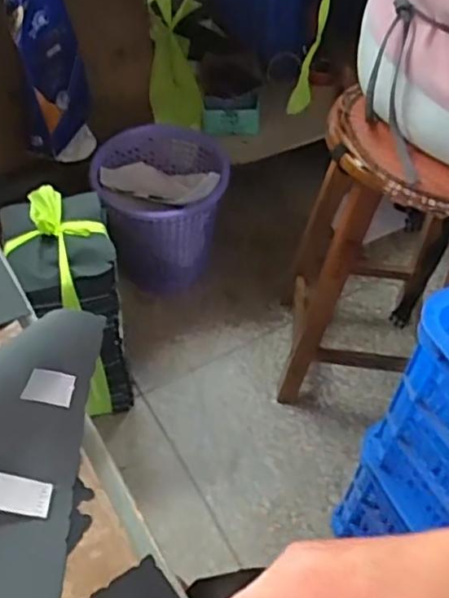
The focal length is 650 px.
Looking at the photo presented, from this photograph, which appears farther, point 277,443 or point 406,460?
point 277,443

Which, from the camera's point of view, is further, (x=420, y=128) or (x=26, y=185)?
(x=26, y=185)

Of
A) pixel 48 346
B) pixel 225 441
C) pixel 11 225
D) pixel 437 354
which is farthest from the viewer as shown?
pixel 225 441

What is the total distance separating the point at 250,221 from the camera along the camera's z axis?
1656 millimetres

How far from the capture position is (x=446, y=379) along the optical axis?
685 millimetres

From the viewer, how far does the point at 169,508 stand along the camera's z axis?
1.186 meters

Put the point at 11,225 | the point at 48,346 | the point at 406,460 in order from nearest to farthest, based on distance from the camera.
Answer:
the point at 48,346 → the point at 406,460 → the point at 11,225

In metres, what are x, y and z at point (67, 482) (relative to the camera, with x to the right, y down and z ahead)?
(-0.096, 0.112, 0.392)

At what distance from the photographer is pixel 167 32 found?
6.015 ft

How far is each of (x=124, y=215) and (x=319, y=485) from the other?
0.646m

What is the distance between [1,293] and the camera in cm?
48.6

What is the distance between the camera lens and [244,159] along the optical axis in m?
1.533

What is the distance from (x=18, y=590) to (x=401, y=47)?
731 millimetres

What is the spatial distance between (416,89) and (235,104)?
78.9 cm

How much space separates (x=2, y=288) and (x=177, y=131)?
0.999 meters

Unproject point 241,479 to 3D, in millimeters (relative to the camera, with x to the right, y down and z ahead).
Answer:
(29, 340, 1242)

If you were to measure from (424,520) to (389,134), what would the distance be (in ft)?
1.646

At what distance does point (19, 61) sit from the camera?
4.166ft

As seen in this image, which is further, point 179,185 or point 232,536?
point 179,185

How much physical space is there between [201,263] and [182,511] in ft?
1.795

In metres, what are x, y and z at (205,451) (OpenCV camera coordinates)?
(-0.039, 0.296, 1.277)

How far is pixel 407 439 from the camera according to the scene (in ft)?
2.657

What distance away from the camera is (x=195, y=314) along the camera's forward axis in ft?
4.906
